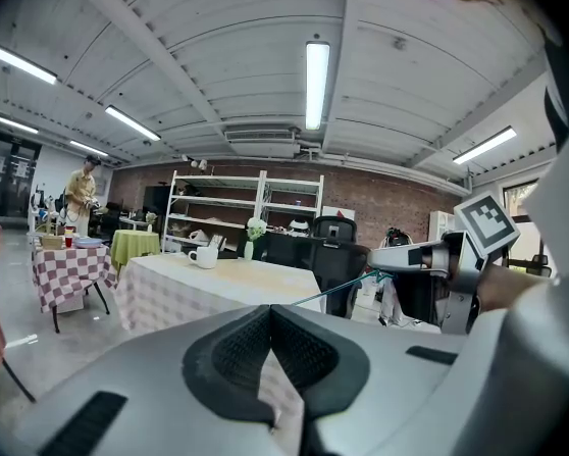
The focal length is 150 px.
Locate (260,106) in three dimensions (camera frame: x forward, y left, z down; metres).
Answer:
(2.040, 0.337, -1.914)

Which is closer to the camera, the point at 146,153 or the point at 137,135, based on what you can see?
the point at 137,135

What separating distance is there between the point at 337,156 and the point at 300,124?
33.80 inches

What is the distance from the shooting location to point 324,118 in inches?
80.11

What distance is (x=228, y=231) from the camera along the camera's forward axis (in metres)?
3.036

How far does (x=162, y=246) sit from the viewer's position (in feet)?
8.582

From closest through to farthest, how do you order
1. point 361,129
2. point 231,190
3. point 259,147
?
point 361,129 → point 259,147 → point 231,190

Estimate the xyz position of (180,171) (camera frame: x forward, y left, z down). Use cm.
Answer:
(334.7, 264.9, -148.4)

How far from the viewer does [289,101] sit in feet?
6.256

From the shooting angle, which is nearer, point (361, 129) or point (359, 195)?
point (361, 129)

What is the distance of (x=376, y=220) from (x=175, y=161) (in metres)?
5.026

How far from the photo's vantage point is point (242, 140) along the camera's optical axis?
2537 millimetres

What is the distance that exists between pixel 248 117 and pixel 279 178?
1.309m

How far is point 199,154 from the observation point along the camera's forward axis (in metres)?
3.280

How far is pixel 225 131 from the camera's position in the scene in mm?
2531

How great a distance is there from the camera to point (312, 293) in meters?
0.577

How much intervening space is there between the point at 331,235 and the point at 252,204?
189.3 cm

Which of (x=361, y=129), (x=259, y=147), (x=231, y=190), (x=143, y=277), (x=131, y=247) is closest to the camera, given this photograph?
(x=143, y=277)

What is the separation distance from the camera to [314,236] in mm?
1073

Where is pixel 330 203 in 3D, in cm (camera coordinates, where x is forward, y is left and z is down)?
(301.2, -92.5, -48.7)

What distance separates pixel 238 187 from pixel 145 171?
3351 mm

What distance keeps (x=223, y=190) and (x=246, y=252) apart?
2690 mm
